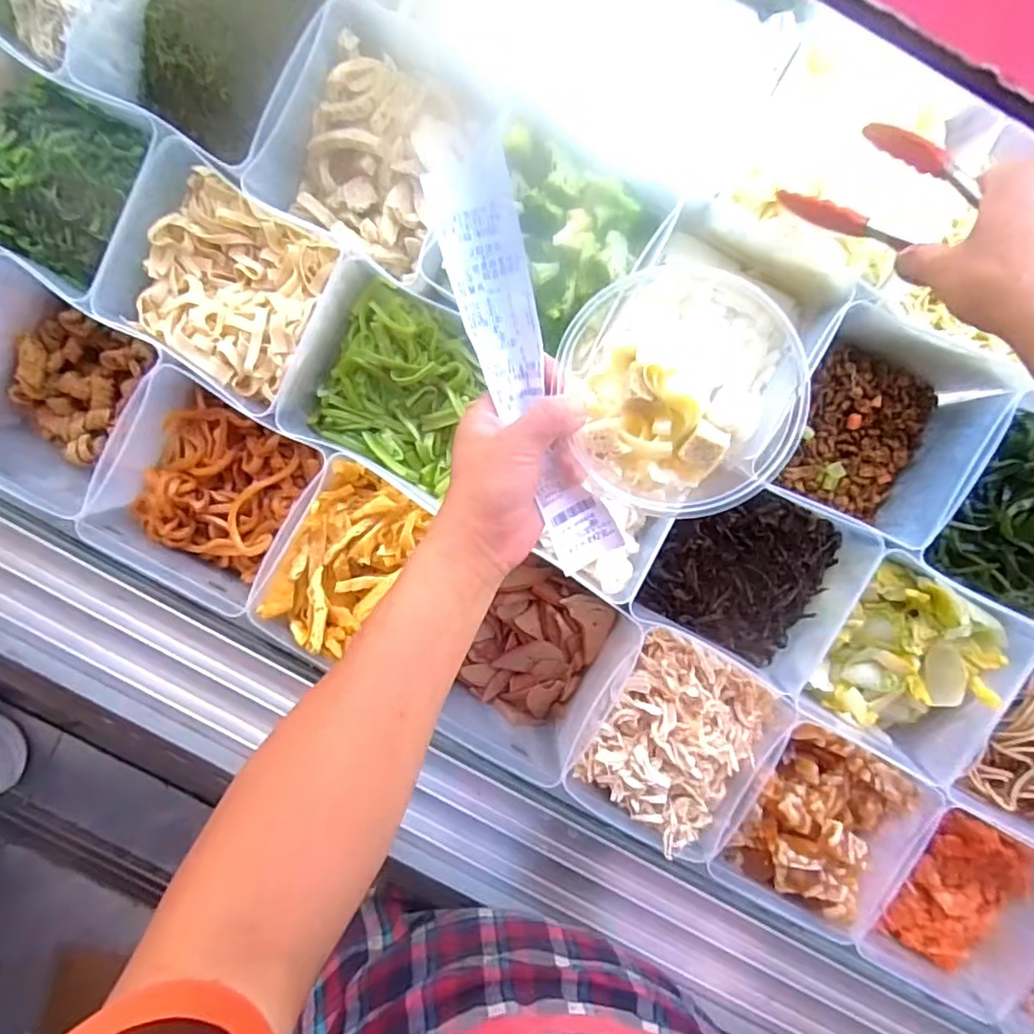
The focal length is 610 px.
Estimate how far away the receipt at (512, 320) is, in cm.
41.9
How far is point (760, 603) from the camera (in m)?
0.577
